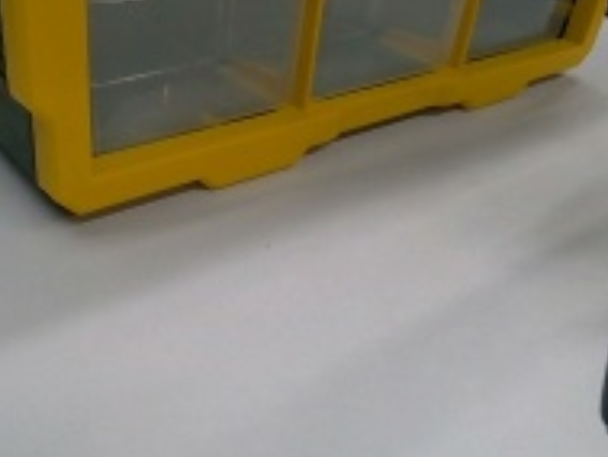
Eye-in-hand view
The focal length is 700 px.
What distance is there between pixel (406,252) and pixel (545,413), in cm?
8.9 cm.

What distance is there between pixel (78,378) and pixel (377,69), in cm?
24.1 cm.

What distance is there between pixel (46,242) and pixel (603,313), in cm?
21.6 cm.

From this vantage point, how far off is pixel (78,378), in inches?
8.3 in.

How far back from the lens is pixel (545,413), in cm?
23.1 cm.

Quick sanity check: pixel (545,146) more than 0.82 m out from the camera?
No.

